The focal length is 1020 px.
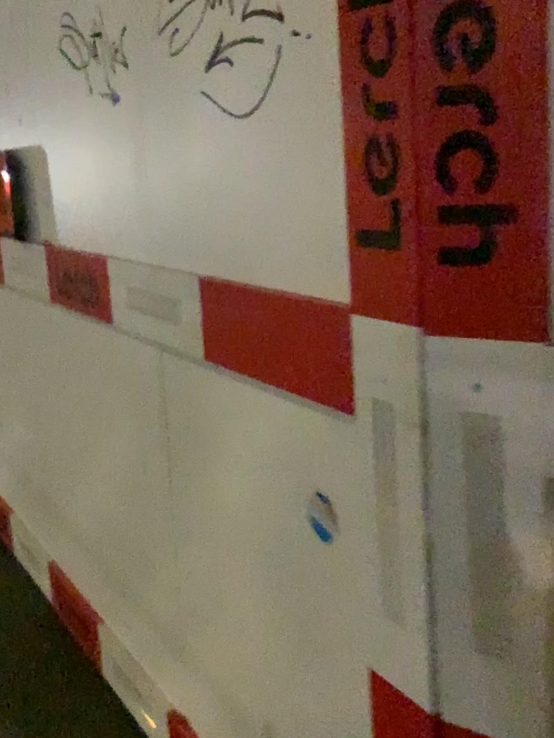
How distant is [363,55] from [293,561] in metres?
0.81

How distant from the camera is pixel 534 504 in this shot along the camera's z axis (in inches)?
44.4

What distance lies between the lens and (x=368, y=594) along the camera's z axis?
1402 mm

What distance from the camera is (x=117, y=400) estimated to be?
7.55 ft

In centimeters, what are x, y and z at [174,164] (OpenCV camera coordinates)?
(-18, -37, 181)

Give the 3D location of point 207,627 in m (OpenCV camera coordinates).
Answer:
(-0.14, 0.51, 2.01)

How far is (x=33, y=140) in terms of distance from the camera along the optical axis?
2641 mm

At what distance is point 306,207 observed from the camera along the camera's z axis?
4.59 feet

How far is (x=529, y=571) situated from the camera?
3.73 ft

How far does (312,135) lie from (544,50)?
42 cm

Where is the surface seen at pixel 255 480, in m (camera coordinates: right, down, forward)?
(-0.04, 0.19, 1.70)

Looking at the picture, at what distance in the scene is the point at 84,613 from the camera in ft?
9.40

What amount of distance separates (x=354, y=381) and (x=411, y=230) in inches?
9.2

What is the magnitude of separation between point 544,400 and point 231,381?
74cm

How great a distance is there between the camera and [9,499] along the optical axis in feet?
11.9

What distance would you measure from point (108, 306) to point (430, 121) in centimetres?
122

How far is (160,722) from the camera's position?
7.66 feet
